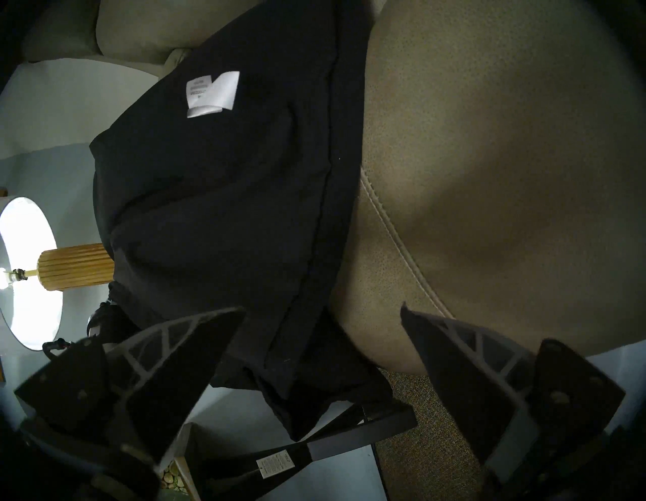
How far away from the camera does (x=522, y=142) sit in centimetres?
8.3

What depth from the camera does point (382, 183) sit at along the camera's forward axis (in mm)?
148

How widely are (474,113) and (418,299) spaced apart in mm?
107

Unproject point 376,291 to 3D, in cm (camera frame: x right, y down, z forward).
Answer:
(4.0, 3.3, 17.4)

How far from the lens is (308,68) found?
0.528 feet

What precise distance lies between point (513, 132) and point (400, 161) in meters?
0.059

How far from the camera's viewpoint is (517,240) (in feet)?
0.320

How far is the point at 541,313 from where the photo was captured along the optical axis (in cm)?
9.8

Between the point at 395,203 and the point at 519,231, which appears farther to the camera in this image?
the point at 395,203

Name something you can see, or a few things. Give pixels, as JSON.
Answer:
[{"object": "white tag", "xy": [209, 92]}]

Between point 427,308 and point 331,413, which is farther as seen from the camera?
point 331,413

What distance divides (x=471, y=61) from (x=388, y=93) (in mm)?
52

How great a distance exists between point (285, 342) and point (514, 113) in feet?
0.611

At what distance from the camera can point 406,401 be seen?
2.764 ft

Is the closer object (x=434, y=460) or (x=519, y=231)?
(x=519, y=231)

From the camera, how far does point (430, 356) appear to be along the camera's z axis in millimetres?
88

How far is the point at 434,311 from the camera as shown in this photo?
0.145 metres

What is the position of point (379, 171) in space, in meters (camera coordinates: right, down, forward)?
(0.037, -0.045, 0.148)
